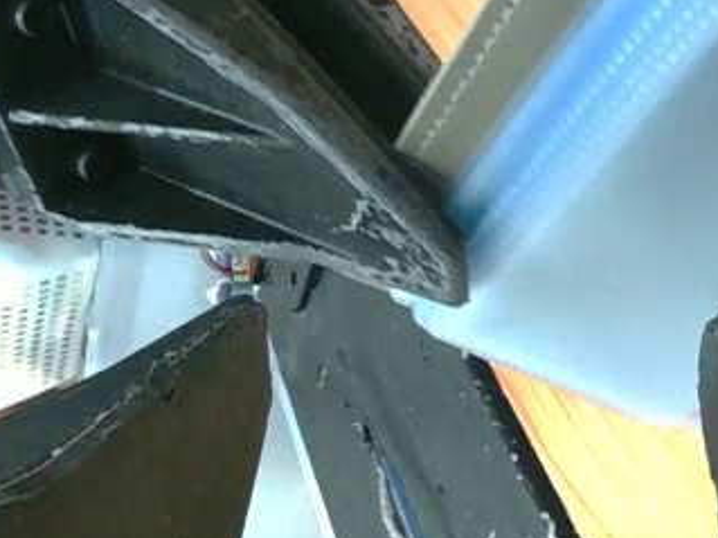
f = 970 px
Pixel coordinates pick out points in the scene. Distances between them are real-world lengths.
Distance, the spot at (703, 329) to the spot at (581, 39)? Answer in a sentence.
A string stretched from the spot at (703, 329) to the spot at (581, 39) would measure 5 centimetres.
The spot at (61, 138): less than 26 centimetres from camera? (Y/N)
Y
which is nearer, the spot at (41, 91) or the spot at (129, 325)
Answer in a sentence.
Looking at the spot at (41, 91) and the spot at (129, 325), the camera sits closer to the spot at (41, 91).
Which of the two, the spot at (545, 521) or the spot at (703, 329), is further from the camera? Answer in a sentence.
Of the spot at (545, 521) and the spot at (703, 329), the one with the larger depth is the spot at (545, 521).
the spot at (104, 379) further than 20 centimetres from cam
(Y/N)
N
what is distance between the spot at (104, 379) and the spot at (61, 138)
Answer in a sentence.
In the real scene, the spot at (104, 379) and the spot at (61, 138) are separated by 7 centimetres, point to point.
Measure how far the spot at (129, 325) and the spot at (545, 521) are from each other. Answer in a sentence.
A straight line from the spot at (129, 325) to the spot at (545, 521) would be 56 centimetres long.
